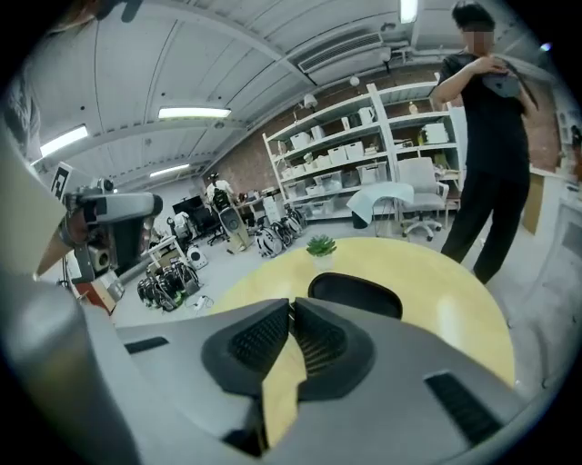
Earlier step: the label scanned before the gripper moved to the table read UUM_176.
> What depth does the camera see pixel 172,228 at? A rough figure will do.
257cm.
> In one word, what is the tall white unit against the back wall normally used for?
Storage
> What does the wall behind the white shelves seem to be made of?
The wall behind the shelves seems to be made of brick.
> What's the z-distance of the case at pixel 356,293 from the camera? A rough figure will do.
21cm.
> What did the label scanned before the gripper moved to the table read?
The scanned label read UUM_176.
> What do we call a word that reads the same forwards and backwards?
A word that reads the same forwards and backwards is called a palindrome.
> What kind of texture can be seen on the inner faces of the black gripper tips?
The inner faces of the gripper tips have a ridged, grid-like texture.
